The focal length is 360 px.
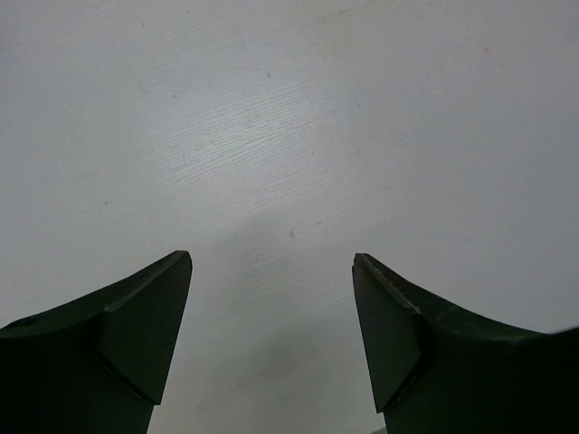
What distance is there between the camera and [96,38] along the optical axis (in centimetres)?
32.6

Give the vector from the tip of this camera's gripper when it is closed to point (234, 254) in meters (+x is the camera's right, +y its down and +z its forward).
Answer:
(-0.039, 0.015, 0.178)

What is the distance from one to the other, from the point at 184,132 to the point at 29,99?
14.4 cm

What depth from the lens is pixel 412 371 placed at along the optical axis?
7.9 centimetres

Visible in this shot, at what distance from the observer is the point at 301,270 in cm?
33.0

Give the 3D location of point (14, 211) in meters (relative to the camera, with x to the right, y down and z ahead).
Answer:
(-0.242, -0.008, 0.317)

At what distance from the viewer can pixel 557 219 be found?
34.4 centimetres

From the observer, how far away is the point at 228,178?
0.328 metres

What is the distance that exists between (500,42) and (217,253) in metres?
0.344

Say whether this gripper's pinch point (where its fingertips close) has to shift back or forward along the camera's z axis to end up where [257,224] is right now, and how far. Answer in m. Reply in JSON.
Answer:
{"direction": "forward", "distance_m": 0.179}

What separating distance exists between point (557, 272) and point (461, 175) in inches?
5.29

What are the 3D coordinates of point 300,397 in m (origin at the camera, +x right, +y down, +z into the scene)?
(0.017, 0.164, 0.327)

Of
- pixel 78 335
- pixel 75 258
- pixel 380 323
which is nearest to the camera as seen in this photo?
pixel 78 335

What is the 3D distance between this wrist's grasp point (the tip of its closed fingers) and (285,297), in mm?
187

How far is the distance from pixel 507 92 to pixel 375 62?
5.25 inches

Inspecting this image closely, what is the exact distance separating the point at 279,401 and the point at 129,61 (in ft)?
1.132

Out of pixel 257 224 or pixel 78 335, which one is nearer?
pixel 78 335

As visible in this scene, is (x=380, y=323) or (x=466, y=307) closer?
(x=380, y=323)

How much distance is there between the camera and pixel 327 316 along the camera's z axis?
330 millimetres

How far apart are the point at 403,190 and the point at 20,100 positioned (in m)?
0.365

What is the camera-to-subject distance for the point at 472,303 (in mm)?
338

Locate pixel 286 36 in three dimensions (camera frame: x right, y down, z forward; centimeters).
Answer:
(0.3, -17.5, 33.5)

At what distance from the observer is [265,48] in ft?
1.095

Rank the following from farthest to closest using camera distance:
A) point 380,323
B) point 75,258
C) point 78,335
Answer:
point 75,258 → point 380,323 → point 78,335

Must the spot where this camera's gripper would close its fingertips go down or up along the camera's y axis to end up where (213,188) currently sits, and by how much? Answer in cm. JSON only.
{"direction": "up", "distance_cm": 4.6}

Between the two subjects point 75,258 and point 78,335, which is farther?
point 75,258

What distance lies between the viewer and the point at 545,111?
346 mm
